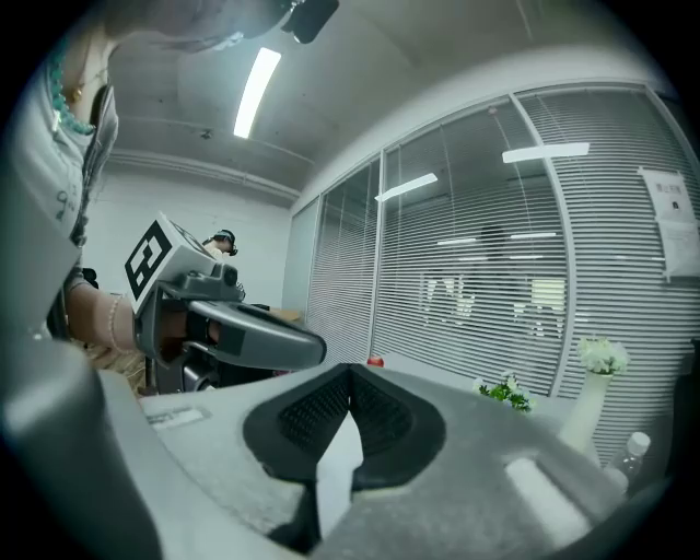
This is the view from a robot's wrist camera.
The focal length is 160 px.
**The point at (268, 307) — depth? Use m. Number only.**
1.96

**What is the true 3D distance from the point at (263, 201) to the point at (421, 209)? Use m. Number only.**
3.10

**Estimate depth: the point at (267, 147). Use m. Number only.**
2.28

